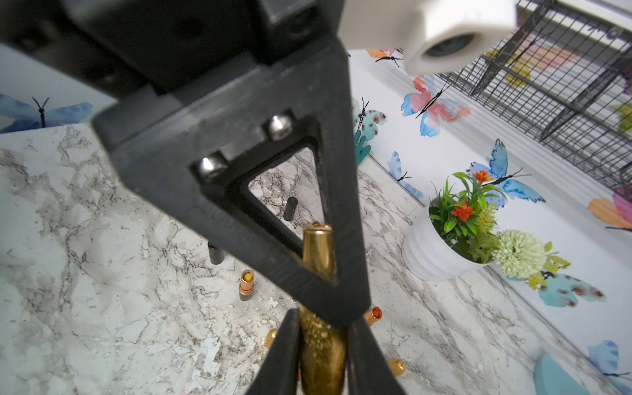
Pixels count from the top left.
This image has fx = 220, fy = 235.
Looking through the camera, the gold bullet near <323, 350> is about 7.4 cm away.
